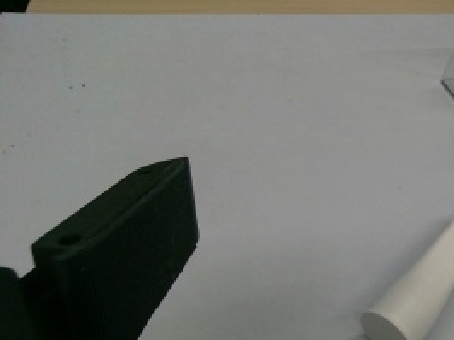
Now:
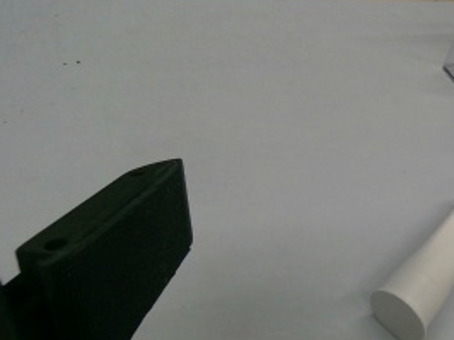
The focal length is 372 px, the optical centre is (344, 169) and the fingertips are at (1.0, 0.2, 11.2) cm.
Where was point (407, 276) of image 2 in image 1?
[397, 296]
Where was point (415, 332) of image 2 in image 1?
out of view
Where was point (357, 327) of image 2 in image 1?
out of view
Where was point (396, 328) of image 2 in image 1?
out of view
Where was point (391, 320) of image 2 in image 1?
out of view
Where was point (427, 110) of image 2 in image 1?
[424, 125]
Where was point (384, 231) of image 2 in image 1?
[378, 249]
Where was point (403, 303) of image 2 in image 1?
[391, 325]
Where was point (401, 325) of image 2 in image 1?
out of view
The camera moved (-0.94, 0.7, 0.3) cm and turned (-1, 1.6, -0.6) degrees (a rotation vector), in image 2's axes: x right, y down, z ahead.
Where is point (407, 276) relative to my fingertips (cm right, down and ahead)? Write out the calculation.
In image 1: (397, 296)
Lens distortion: small
Corrected for the turn = (397, 296) rotated by (1, -1.6, 0.6) degrees = (385, 289)
Parallax in x = 385 - 407 = -22 px
Pixels from centre = 385 - 344 = 41 px
Depth = (focal length × move right - pixels from centre × move ahead) / parallax = (372 × (-0.94) - 41 × 0.3) / (-22) = (-349.68 - 12.3) / (-22) = -361.98 / (-22) = 16.5 cm
Right of the camera = (x - centre x) × depth / focal length = (407 - 344) × 16.5 / 372 = 2.8 cm
Down from the camera = (y - centre y) × depth / focal length = (276 - 169) × 16.5 / 372 = 4.7 cm
Offset = (right, down, depth) - fingertips = (2.8, 4.7, 16.5) - (1.0, 0.2, 11.2) = (1.8, 4.5, 5.3) cm
Between the fingers? no
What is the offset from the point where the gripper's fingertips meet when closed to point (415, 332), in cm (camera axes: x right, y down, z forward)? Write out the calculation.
In image 1: out of view, so can't triangulate
Depth ≈ 15.3 cm
Right of the camera = (x - centre x) × depth / focal length = (415 - 344) × 15.3 / 372 = 2.9 cm
Down from the camera = (y - centre y) × depth / focal length = (332 - 169) × 15.3 / 372 = 6.7 cm
Offset = (right, down, depth) - fingertips = (2.9, 6.7, 15.3) - (1.0, 0.2, 11.2) = (1.9, 6.5, 4.1) cm
Between the fingers? no
